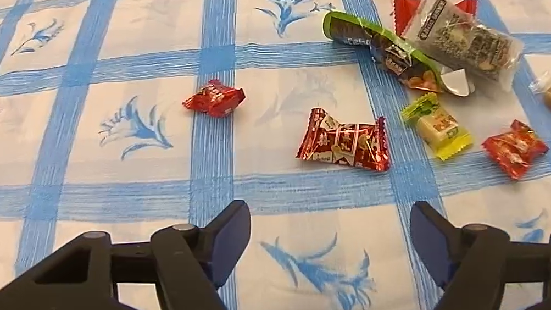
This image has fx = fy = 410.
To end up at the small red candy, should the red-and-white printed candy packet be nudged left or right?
left
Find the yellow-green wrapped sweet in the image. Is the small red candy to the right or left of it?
left
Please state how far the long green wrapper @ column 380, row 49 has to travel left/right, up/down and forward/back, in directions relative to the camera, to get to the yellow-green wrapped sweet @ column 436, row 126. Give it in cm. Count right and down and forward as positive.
[3.4, 5.3, -2.8]
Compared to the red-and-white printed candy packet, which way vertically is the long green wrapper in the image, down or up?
up
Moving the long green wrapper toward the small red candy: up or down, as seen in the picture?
down
